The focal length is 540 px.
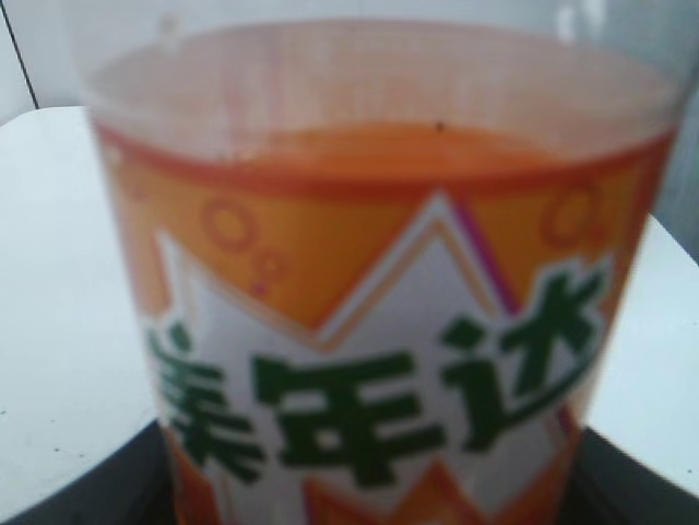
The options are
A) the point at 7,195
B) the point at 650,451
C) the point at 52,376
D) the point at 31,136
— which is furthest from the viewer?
the point at 31,136

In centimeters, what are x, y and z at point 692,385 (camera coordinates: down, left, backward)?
(5.9, -14.3, -22.5)

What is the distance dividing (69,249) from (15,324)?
0.237 feet

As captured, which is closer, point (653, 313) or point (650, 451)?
point (650, 451)

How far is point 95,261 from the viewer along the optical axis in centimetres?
33.1

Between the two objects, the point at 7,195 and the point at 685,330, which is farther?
the point at 7,195

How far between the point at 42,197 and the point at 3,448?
24.9 cm

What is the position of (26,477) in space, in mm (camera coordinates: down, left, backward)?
(87, 120, -202)

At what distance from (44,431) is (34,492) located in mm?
30

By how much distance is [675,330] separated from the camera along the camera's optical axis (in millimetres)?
254

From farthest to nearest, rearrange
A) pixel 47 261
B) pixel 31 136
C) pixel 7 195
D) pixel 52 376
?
1. pixel 31 136
2. pixel 7 195
3. pixel 47 261
4. pixel 52 376

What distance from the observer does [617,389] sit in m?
0.23

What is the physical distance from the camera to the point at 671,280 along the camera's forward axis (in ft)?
0.94

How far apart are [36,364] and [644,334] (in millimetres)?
286

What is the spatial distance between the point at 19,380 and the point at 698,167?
63.3cm

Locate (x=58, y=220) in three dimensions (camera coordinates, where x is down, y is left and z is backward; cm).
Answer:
(-1.7, 20.3, -37.9)

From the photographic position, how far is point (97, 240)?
1.157ft

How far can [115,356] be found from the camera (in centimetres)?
25.8

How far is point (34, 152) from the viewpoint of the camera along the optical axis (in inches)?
19.40

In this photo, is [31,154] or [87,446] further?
[31,154]

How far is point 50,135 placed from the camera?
1.745 ft

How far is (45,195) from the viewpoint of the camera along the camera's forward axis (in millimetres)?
414

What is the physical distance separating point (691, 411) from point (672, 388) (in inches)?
0.50
